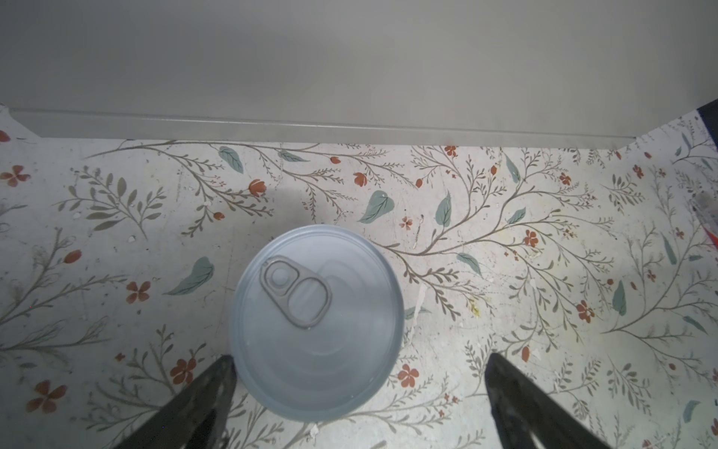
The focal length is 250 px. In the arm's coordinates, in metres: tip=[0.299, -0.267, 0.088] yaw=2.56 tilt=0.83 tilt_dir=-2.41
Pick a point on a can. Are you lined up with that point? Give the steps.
Can: pixel (316, 323)
Going straight down, the gripper lands at: (347, 364)
Error right in the image ≈ -0.014 m
Error up in the image ≈ 0.016 m
Image right, in the arm's axes = (cos(yaw), sin(yaw)) = (cos(2.56), sin(2.56)) = (-0.836, 0.549)
Image up, in the arm's axes = (-sin(yaw), cos(yaw)) = (-0.549, -0.836)
Move = error right × image right + error up × image up = -0.014 × (-0.836, 0.549) + 0.016 × (-0.549, -0.836) = (0.003, -0.021) m
Target = tip + move = (0.299, -0.267) + (0.003, -0.021) = (0.302, -0.288) m
Length of the move = √(0.003² + (-0.021)²) = 0.021 m
Lined up (within 0.02 m)? 0.021 ≥ 0.02, so no
